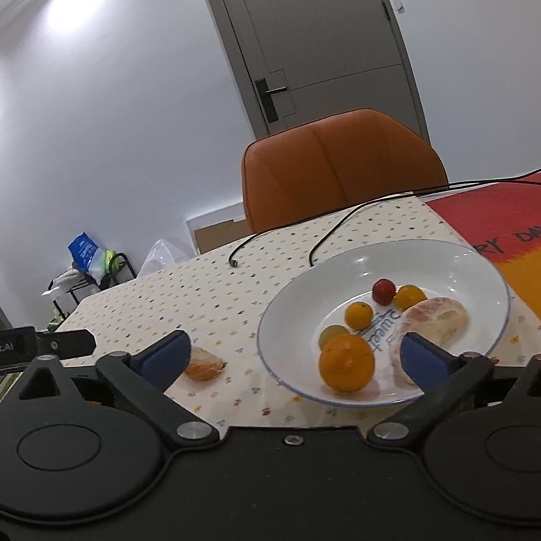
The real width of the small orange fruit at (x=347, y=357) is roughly 3.7 cm.
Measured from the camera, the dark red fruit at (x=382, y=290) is 28.8 cm away.
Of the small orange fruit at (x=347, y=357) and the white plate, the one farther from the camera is the white plate.
